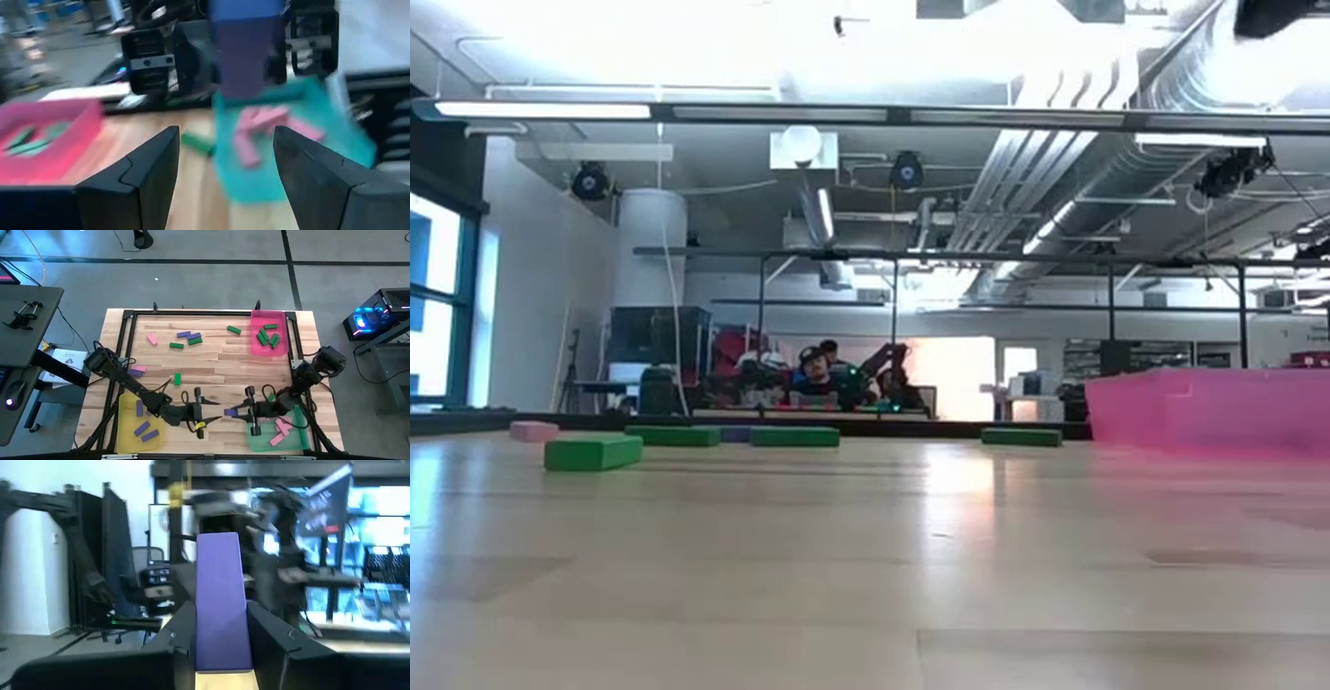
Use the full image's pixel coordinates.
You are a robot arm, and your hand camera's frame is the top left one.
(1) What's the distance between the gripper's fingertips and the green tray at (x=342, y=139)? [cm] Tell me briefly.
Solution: Close to 35.5 cm.
